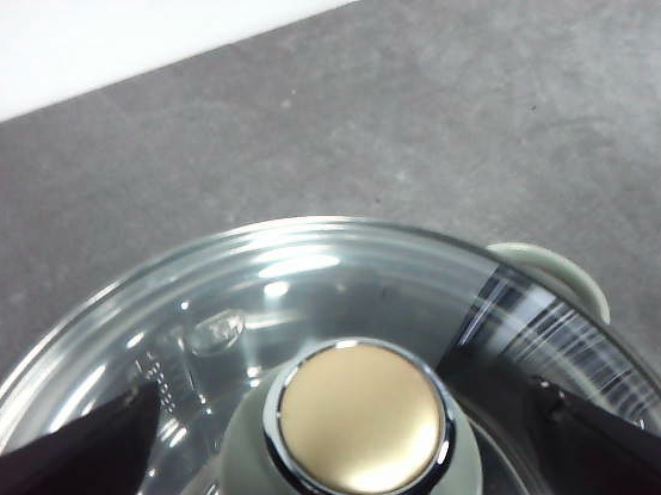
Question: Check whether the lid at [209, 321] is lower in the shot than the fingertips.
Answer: no

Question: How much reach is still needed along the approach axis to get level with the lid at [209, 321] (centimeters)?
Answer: 10 cm

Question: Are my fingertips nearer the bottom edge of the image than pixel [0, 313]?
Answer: yes

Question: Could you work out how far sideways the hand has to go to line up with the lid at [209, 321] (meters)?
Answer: 0.06 m left

